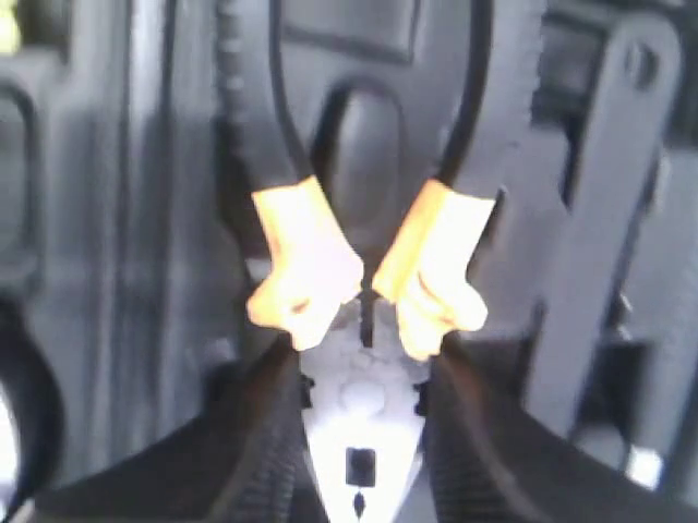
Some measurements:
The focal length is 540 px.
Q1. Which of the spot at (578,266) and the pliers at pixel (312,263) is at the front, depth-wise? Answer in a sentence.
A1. Between the spot at (578,266) and the pliers at pixel (312,263), the one closer to the camera is the pliers at pixel (312,263).

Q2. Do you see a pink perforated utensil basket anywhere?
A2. no

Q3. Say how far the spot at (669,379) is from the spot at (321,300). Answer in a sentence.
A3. The estimated distance from the spot at (321,300) to the spot at (669,379) is 12.7 centimeters.

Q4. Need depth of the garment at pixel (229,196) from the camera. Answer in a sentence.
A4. I'd need a view that shows the garment, and this one doesn't.

